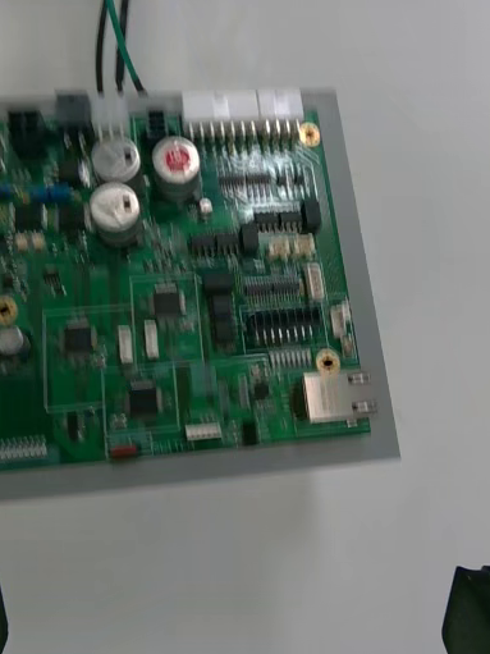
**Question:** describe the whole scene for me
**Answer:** A green circuit board on a grey backing plate sits on a plain pale surface, with its left side cut off by the frame. It carries round capacitors, black chips, white connectors and a metal-cased port near the lower right corner, and a few wires run off the top. Dark gripper tips show at the bottom corners, and the picture is a bit blurry.

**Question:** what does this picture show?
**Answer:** A slightly blurry view of a populated green circuit board on a grey plate, resting on a light surface.

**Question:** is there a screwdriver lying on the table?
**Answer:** No, no screwdriver in view.

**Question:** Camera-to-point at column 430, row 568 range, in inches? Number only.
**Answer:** 11.9

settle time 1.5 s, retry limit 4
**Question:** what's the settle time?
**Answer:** 1.5 s

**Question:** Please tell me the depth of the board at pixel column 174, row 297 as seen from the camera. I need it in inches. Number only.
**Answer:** 7.6

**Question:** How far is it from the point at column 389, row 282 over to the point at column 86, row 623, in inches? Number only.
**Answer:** 11.3

